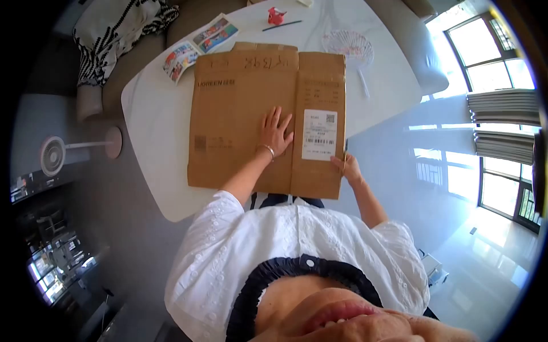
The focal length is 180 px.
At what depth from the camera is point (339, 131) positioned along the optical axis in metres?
0.50

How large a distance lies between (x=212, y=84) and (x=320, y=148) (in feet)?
1.38

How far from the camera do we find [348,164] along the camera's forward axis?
1.537 feet

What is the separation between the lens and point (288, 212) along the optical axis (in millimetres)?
303

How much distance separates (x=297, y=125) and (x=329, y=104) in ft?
0.40

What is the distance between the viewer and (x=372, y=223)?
1.242 feet

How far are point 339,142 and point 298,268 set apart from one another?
0.41m

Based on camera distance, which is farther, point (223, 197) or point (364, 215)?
point (364, 215)

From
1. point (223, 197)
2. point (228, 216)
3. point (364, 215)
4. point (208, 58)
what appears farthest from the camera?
point (208, 58)

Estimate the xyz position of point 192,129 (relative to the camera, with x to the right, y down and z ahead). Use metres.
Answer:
(-0.301, -0.148, 0.541)

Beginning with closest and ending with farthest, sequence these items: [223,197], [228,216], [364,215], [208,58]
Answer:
[228,216]
[223,197]
[364,215]
[208,58]

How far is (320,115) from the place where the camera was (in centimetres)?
49.8

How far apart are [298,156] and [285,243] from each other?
346 millimetres

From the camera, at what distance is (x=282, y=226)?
25.3 cm

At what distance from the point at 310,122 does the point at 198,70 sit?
44.1cm

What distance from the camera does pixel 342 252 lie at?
0.21 meters

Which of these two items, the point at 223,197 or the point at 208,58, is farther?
the point at 208,58

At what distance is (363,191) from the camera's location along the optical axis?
0.43 m

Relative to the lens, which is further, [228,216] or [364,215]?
[364,215]

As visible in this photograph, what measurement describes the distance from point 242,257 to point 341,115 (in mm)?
472

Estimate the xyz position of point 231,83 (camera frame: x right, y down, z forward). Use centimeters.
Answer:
(-15.8, -29.2, 50.6)

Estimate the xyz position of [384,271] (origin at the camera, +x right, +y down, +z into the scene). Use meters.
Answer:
(0.137, 0.129, 0.171)

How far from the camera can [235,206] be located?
0.31 meters
